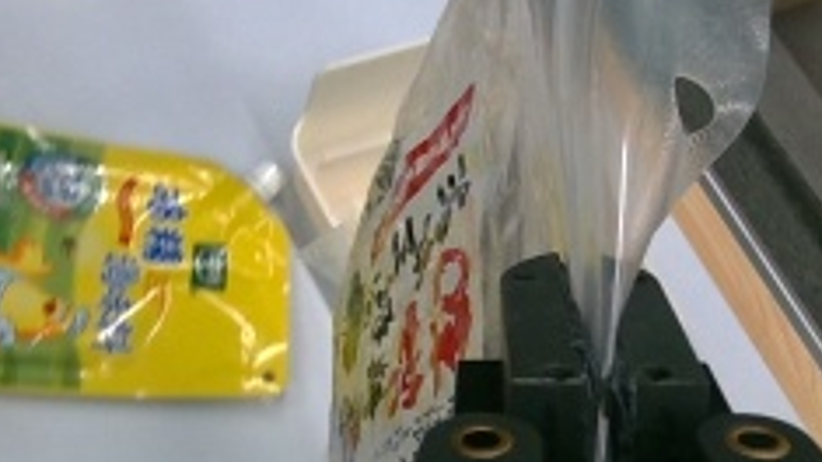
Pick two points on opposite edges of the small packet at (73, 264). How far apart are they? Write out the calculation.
Actual span ≈ 13.8 cm
Edges: (62, 390), (85, 142)
Span in pixels = sqrt((85 - 62)^2 + (390 - 142)^2) = 249 px
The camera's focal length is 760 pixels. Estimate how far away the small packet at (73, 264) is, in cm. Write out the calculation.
Depth = focal length * actual span / span in pixels = 760 * 13.8 / 249 = 42.1 cm
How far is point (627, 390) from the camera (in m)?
0.081
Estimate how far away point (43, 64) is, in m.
0.454
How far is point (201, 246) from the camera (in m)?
0.433
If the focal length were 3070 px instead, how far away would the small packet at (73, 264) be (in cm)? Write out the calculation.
Depth = focal length * actual span / span in pixels = 3070 * 13.8 / 249 = 170.1 cm
